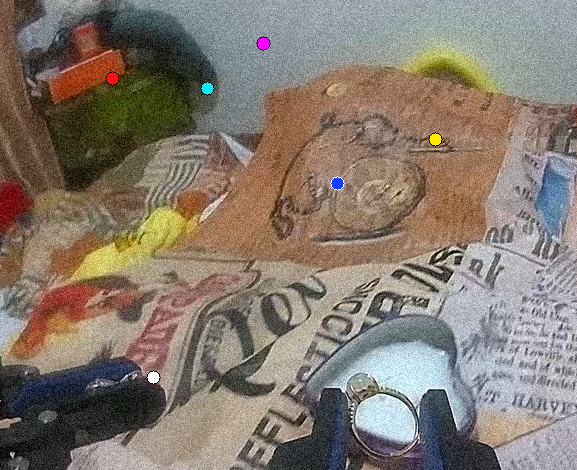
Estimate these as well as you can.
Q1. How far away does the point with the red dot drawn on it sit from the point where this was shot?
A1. About 1.463 m

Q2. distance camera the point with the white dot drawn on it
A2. About 0.343 m

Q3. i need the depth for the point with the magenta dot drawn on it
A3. About 1.575 m

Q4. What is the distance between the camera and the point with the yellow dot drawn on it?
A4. About 0.617 m

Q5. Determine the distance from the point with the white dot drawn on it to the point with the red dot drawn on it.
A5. About 1.389 m

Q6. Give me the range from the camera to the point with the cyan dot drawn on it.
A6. About 1.790 m

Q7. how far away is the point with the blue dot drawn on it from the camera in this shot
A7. About 0.625 m

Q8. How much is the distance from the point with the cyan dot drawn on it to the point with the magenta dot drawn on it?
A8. About 0.325 m

